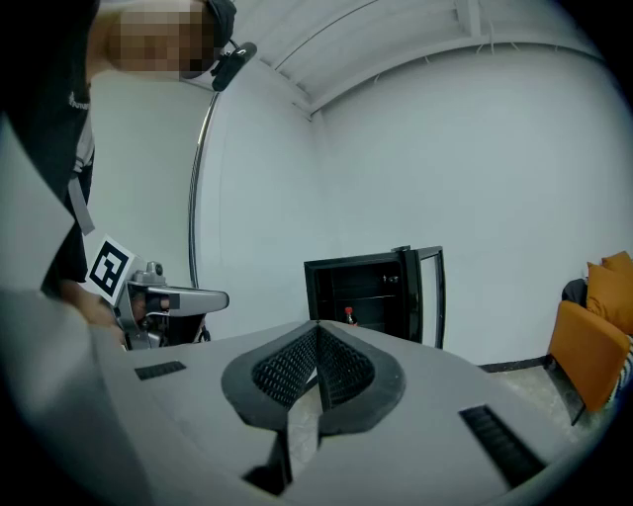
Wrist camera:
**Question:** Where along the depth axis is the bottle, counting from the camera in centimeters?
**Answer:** around 58.9 cm

